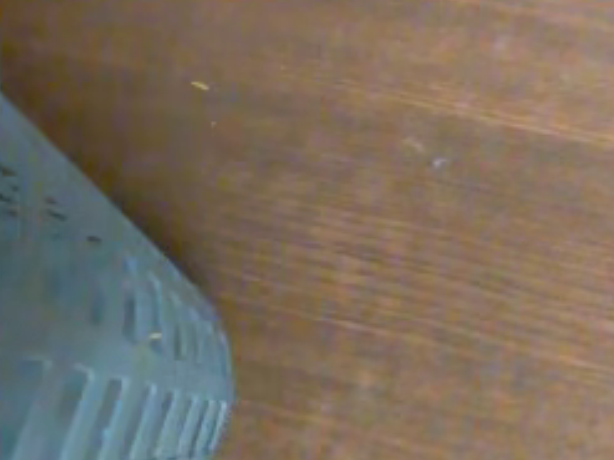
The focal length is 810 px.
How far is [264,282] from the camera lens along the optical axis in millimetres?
384

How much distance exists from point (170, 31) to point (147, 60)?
2.0 centimetres

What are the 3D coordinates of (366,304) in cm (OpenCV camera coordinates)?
(2.7, 3.5, 37.0)

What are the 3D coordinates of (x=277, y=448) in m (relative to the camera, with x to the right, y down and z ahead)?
(-0.014, 0.100, 0.361)

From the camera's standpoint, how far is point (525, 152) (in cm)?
37.2

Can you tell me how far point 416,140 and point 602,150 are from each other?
8.5 cm

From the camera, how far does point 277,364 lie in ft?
1.22

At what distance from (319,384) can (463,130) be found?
136mm

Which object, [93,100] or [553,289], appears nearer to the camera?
[553,289]

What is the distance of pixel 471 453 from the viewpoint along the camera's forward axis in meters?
0.34

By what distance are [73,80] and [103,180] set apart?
0.06m

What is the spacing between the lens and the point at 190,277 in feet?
1.29

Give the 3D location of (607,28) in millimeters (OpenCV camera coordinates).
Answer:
(140, -93, 379)

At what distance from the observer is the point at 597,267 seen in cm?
35.1

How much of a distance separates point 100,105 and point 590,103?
0.25m

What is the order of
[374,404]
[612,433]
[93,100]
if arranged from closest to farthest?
[612,433], [374,404], [93,100]

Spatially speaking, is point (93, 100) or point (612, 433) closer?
point (612, 433)

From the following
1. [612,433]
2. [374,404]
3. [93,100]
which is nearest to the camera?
[612,433]

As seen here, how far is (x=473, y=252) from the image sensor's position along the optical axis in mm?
365

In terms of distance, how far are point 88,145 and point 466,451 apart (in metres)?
0.24

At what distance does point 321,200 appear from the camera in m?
0.39

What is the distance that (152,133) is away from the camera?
42.0 centimetres
